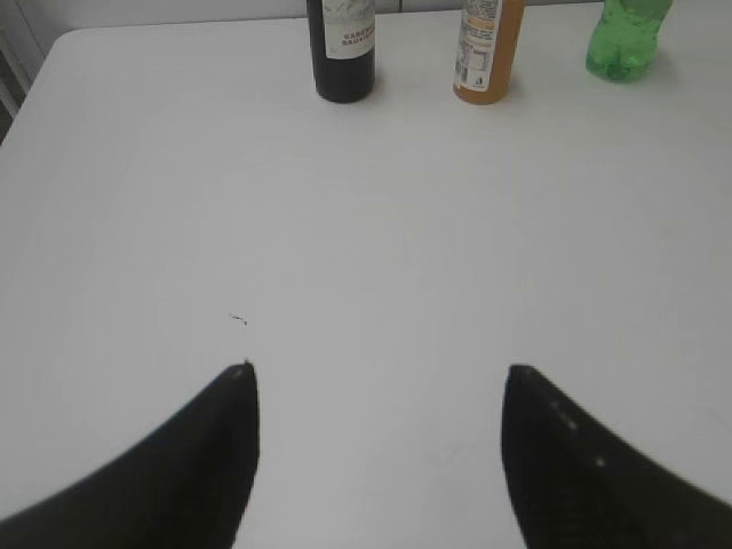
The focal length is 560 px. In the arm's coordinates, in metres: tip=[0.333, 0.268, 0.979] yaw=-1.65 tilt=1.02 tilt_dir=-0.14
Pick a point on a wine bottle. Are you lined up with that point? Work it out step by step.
Wine bottle: pixel (341, 23)
Going straight down, the gripper lands: below the picture
Error right in the picture ~ -0.014 m
Error up in the picture ~ 0.407 m
Picture right, in the arm's axes = (cos(yaw), sin(yaw)) = (cos(-1.65), sin(-1.65)) = (-0.079, -0.997)
Picture up, in the arm's axes = (-sin(yaw), cos(yaw)) = (0.997, -0.079)
Move = error right * picture right + error up * picture up = -0.014 * (-0.079, -0.997) + 0.407 * (0.997, -0.079) = (0.407, -0.018) m
Goal = tip + move = (0.333, 0.268) + (0.407, -0.018) = (0.740, 0.250) m
Length of the move = sqrt(0.407**2 + (-0.018)**2) = 0.407 m
Lined up (within 0.02 m)? 0.407 >= 0.02, so no
